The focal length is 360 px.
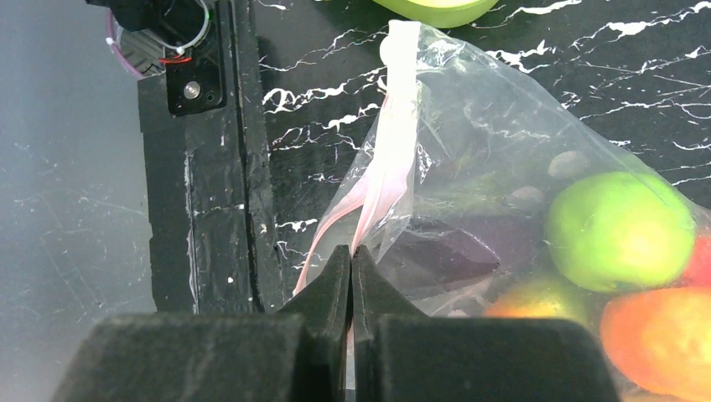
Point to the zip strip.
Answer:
(394, 159)

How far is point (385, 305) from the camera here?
0.085 m

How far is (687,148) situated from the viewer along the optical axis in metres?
0.292

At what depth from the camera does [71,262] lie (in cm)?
42.7

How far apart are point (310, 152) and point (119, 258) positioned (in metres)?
0.255

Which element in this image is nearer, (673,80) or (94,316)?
(673,80)

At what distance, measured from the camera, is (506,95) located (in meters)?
0.218

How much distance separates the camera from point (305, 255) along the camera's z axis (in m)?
0.360

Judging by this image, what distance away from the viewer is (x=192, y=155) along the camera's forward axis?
0.401 metres

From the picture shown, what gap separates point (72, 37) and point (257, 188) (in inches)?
13.14

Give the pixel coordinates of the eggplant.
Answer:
(444, 255)

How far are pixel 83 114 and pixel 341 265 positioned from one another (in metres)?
0.483

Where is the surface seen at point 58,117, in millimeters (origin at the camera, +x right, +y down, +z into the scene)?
(-375, -110, 452)

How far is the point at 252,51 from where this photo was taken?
395 millimetres

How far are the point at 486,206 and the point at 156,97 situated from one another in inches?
15.41

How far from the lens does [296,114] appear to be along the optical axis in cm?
37.5

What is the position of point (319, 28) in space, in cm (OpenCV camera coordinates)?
(-3.9, -18.4, 37.8)

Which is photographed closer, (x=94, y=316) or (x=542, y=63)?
(x=542, y=63)

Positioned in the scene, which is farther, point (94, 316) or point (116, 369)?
point (94, 316)

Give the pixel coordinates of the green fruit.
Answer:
(616,230)
